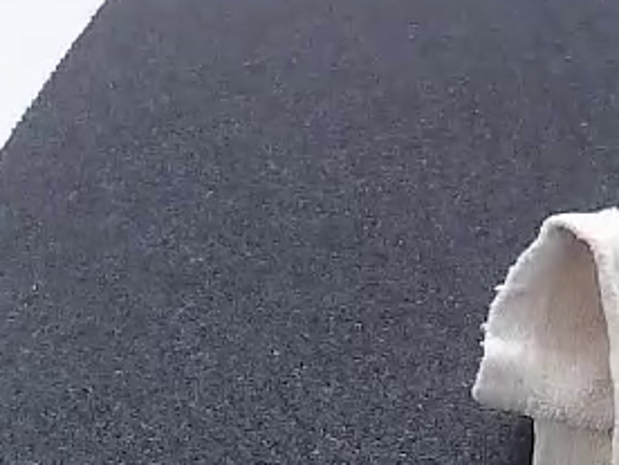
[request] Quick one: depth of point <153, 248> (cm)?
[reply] Point <153, 248> sits about 55.4 cm away.
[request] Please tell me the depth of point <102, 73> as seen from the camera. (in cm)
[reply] 73.7 cm, roughly.
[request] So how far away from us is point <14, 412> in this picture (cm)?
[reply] Depth: 45.5 cm.
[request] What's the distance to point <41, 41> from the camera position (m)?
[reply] Close to 0.804 m.
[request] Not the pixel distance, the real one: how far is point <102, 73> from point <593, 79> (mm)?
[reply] It's about 292 mm.
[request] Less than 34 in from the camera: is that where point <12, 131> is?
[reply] yes
